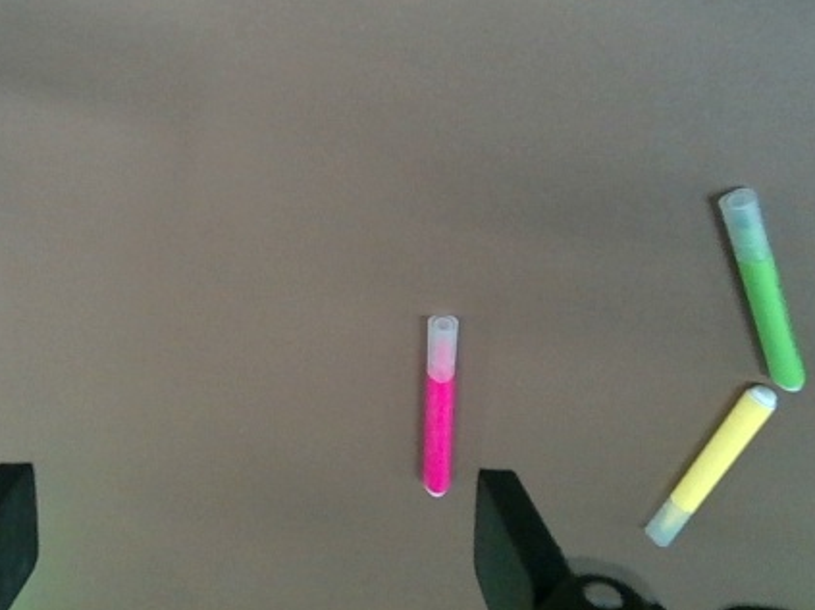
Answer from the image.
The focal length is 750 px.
Along the approach direction, how far is the pink marker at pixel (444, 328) past the fingertips? A rough figure will do. Say it as you would aloud.

twenty-three centimetres

Would you need to slide right to line up with the pink marker? Yes or no?

yes

